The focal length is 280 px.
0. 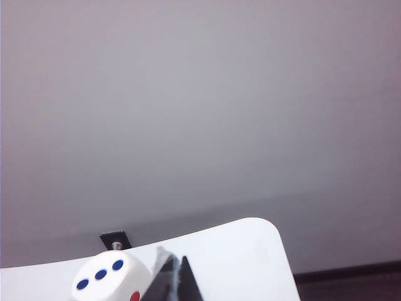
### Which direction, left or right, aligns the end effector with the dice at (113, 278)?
left

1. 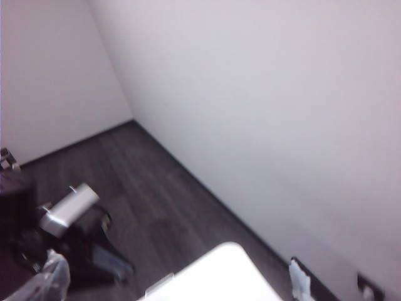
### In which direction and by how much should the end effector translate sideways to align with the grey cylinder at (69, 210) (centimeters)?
left 14.9

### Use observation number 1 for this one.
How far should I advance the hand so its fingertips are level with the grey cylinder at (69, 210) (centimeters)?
17.7

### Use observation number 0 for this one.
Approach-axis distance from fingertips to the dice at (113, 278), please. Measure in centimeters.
16.4

